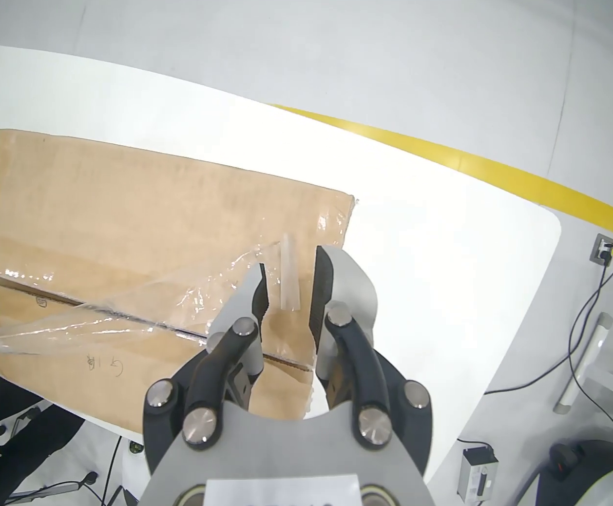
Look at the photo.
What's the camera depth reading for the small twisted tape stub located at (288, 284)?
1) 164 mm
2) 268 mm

1

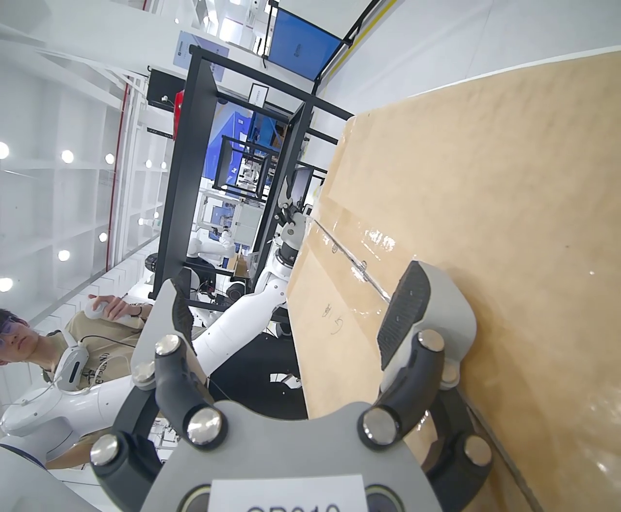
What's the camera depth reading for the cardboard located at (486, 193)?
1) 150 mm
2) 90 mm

2

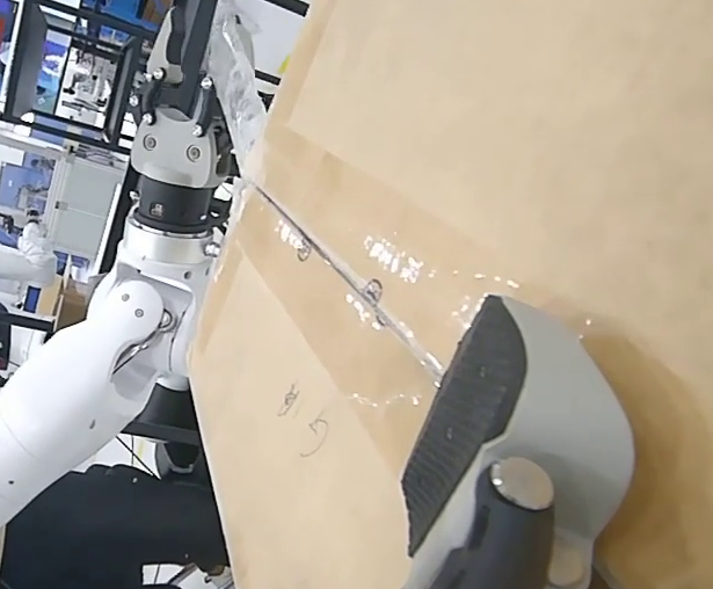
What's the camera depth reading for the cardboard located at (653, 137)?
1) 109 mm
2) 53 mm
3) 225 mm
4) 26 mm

1

